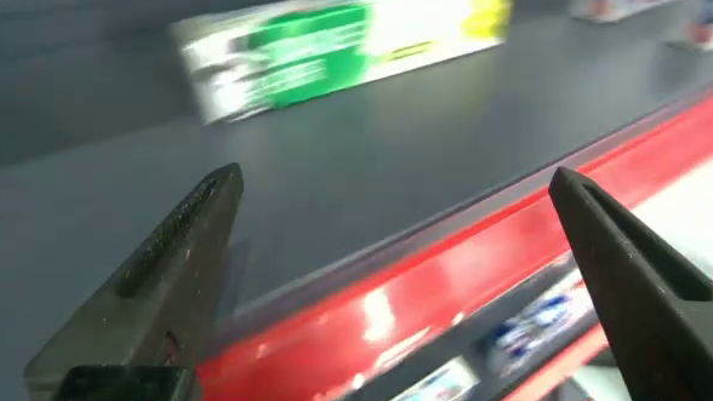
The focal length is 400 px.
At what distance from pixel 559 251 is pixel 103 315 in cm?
20.3

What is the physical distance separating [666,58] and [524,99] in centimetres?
14.6

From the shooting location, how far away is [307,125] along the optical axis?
0.234 m

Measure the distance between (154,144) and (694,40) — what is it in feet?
1.322

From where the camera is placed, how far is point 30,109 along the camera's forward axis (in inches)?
9.61

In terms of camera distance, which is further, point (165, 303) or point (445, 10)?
point (445, 10)

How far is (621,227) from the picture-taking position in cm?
10.1

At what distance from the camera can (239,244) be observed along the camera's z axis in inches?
6.51

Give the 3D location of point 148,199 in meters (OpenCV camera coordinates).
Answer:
(-0.095, -0.001, 0.184)

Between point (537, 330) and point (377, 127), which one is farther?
point (537, 330)

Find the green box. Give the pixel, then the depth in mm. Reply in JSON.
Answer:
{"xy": [346, 45], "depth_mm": 251}

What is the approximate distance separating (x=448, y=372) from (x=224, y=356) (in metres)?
0.427

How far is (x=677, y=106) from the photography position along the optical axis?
255 millimetres

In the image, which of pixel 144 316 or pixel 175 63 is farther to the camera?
pixel 175 63

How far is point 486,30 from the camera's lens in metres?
0.303

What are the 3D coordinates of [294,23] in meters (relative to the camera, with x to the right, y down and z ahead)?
(-0.035, -0.101, 0.226)

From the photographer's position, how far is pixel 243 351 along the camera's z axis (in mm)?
142

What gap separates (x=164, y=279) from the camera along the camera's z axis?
0.085 m
